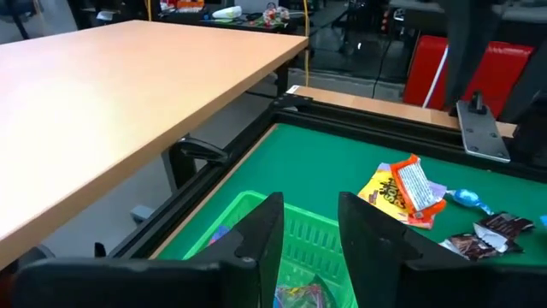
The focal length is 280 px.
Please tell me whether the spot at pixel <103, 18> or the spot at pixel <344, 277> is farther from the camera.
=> the spot at pixel <103, 18>
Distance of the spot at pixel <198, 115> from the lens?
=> ~44.3 centimeters
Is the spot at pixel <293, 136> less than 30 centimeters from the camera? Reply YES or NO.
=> NO
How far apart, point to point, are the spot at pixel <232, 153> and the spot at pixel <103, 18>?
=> ~212.0 centimeters
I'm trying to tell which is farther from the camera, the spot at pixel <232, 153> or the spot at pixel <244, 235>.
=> the spot at pixel <232, 153>
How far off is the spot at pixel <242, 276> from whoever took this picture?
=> ~4.7 centimeters
